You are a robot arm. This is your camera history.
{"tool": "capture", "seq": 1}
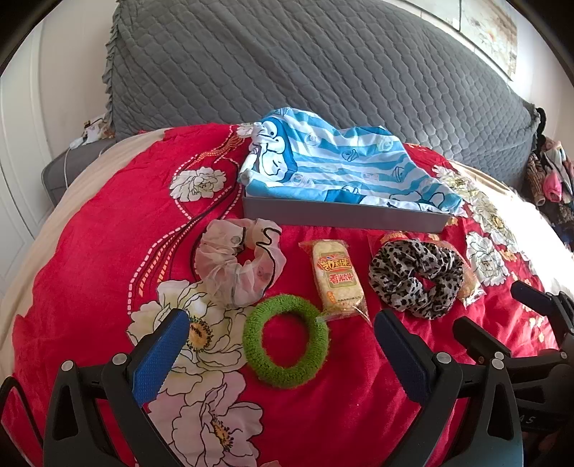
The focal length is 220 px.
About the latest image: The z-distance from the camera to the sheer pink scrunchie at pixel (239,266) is 20 centimetres.
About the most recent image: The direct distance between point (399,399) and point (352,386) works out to 4 centimetres.
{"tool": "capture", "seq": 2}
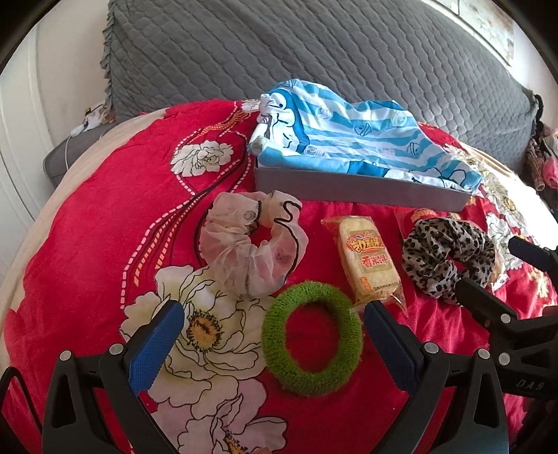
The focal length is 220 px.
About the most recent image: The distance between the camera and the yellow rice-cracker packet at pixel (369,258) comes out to 15 centimetres.
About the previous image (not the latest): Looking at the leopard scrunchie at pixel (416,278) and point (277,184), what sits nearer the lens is the leopard scrunchie at pixel (416,278).
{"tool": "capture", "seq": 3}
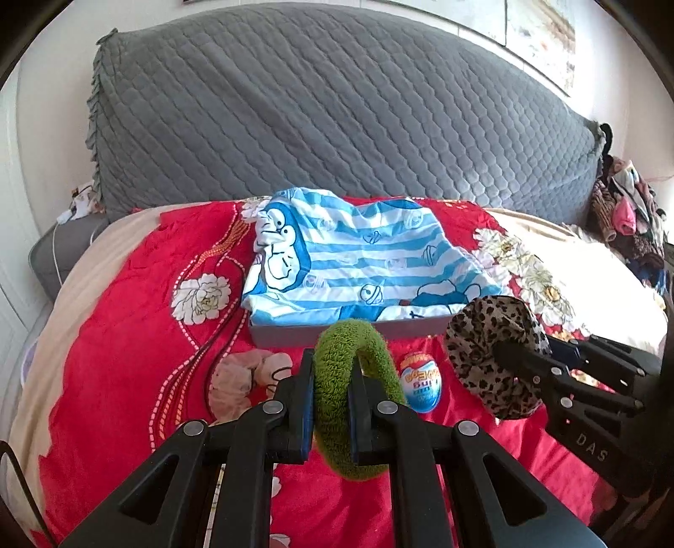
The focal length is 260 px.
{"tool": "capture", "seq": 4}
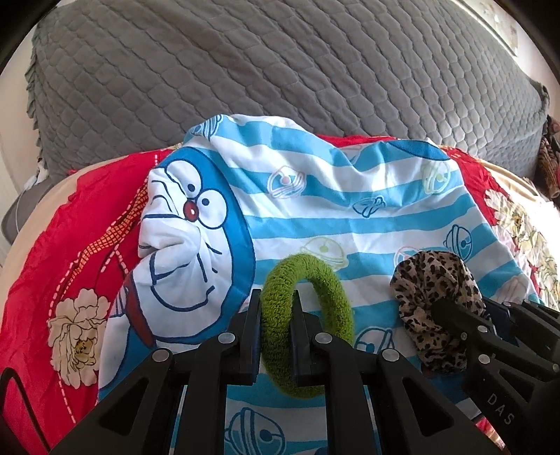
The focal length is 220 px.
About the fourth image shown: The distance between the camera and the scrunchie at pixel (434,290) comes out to 11 centimetres.
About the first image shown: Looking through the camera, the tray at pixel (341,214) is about 26 centimetres away.
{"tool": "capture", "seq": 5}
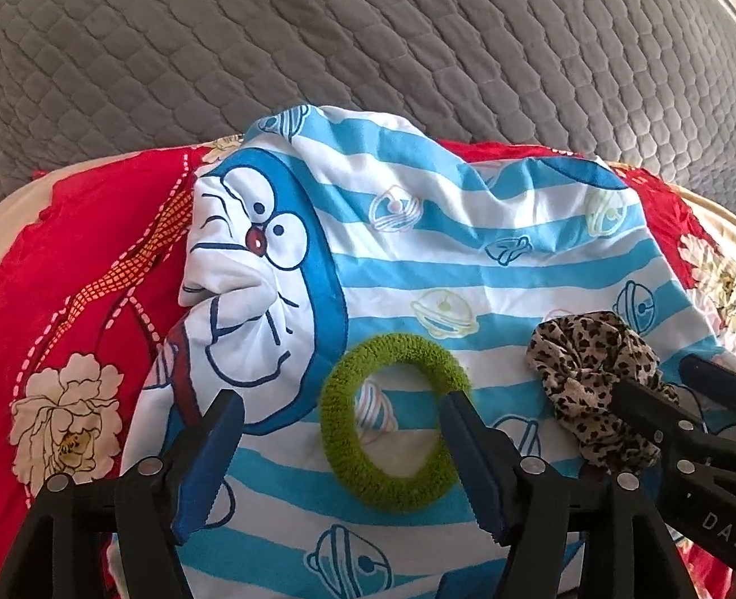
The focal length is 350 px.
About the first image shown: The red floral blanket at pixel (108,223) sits 23 centimetres from the camera.
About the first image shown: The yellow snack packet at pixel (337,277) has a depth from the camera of 20 centimetres.
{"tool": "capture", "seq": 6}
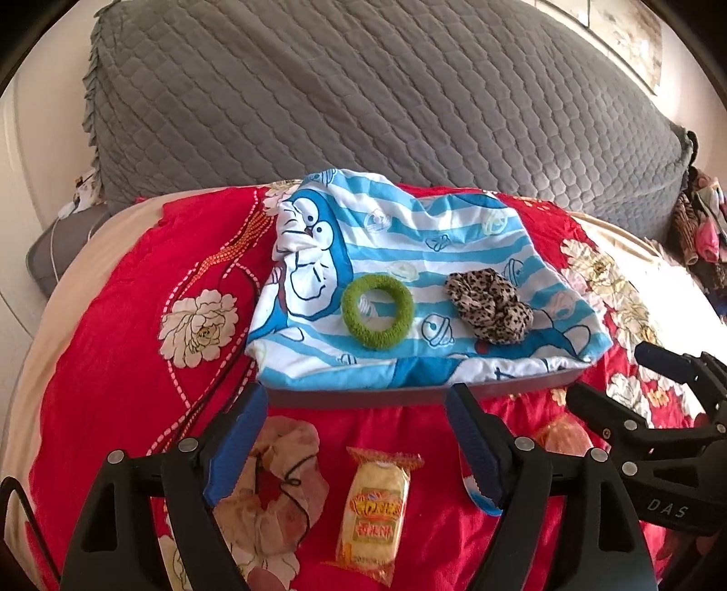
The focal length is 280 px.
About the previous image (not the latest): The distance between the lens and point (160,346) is 16 centimetres.
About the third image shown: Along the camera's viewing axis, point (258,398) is 23 centimetres out.
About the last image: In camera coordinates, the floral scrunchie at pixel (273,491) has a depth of 15 centimetres.
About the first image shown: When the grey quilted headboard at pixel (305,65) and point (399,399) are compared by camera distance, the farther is the grey quilted headboard at pixel (305,65).
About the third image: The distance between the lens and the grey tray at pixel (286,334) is 28 centimetres.
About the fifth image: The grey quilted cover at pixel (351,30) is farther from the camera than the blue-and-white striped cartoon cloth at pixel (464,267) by 10 centimetres.
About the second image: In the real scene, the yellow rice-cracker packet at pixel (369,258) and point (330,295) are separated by 4 centimetres, point to point.
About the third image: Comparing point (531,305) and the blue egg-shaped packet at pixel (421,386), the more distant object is point (531,305).
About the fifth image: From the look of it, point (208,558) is 8 centimetres from the camera.
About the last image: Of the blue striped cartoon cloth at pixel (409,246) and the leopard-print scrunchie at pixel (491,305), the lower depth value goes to the leopard-print scrunchie.
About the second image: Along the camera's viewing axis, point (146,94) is 46 centimetres out.
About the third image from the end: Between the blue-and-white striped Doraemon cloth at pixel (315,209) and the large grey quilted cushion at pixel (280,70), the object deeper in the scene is the large grey quilted cushion.
